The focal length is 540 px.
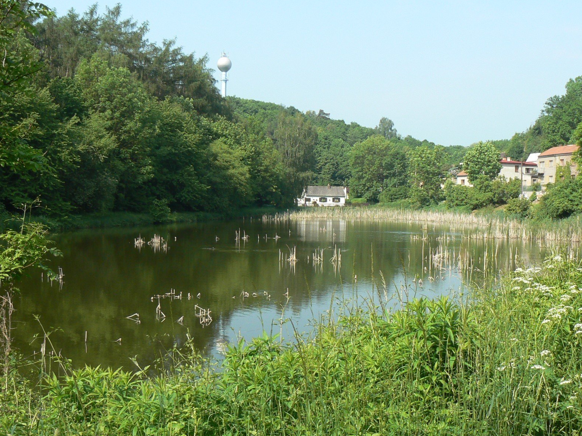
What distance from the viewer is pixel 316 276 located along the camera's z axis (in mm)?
18967

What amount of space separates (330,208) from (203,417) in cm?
5864

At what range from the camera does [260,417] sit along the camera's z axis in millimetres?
3895

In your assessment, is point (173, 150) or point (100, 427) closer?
point (100, 427)

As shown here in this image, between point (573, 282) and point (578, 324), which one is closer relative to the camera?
point (578, 324)

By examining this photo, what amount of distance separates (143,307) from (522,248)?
19.6 metres

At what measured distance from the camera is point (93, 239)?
28.5 m

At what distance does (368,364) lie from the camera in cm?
479

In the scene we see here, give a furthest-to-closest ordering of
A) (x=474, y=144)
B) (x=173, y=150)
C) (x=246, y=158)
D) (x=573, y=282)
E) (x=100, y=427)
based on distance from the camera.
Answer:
(x=474, y=144), (x=246, y=158), (x=173, y=150), (x=573, y=282), (x=100, y=427)

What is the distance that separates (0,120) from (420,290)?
876 inches

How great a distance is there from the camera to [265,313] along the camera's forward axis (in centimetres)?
1322

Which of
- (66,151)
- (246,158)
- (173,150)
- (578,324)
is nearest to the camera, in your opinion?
(578,324)

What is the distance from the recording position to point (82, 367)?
9.11 metres

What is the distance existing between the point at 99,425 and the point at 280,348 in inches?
93.1

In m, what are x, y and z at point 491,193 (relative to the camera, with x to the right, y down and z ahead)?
(21.48, -2.62, 57.05)

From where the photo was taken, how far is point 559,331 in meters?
5.32

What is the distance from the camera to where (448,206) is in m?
64.6

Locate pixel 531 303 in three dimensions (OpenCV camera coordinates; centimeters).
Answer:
(294, 105, 642)

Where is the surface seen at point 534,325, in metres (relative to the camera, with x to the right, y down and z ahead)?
(2.41, 1.06, 5.20)

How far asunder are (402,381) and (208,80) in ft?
214

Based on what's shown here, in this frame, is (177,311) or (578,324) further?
(177,311)

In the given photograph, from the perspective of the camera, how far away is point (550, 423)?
397cm

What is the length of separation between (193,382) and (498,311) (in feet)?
10.7
